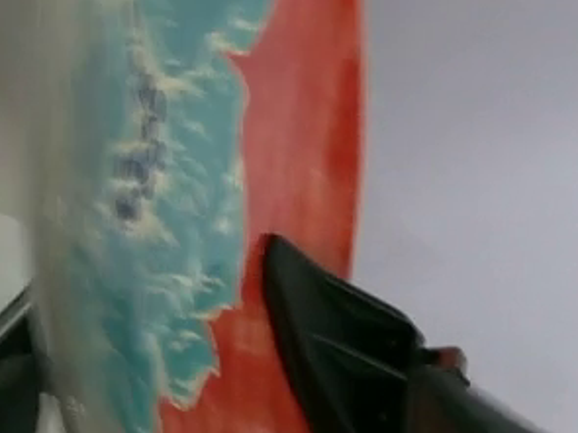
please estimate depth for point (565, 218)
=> 0.76 meters.
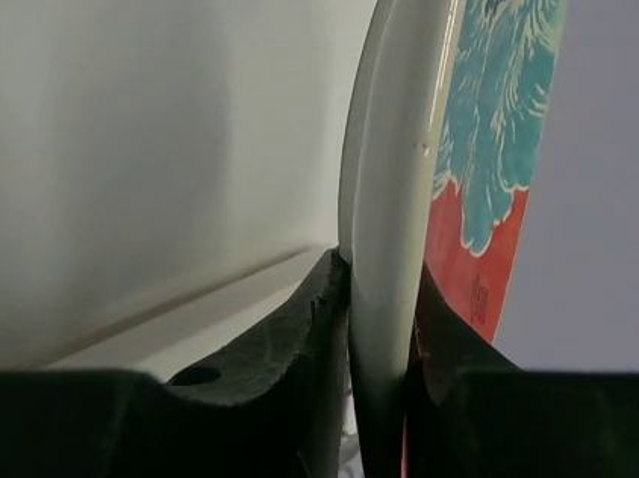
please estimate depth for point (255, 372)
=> 0.08 meters.
